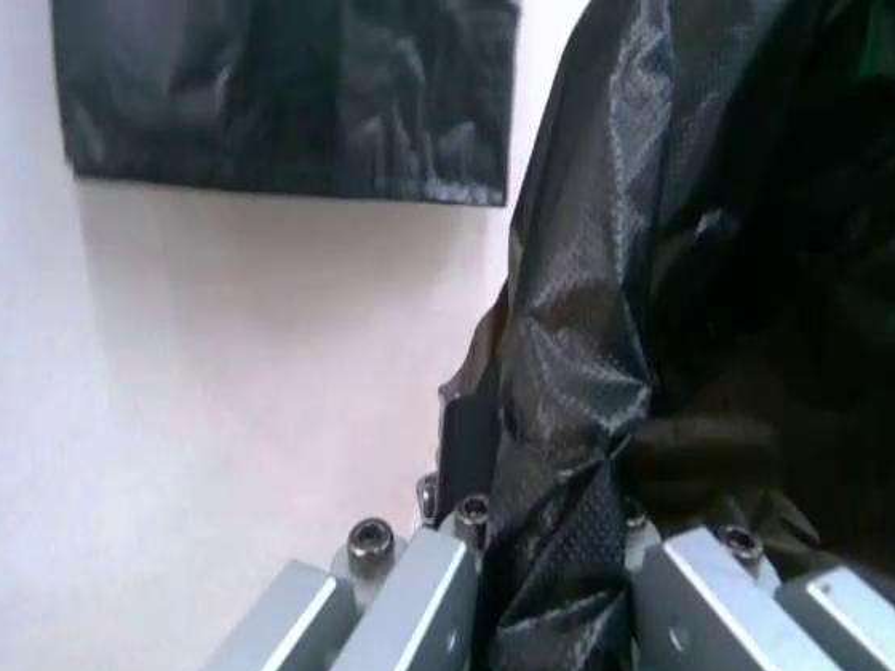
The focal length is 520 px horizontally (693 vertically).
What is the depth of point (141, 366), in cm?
33.3
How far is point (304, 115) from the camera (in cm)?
27.6
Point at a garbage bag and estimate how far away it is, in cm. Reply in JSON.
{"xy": [310, 96], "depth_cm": 27.6}
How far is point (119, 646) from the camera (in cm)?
37.6
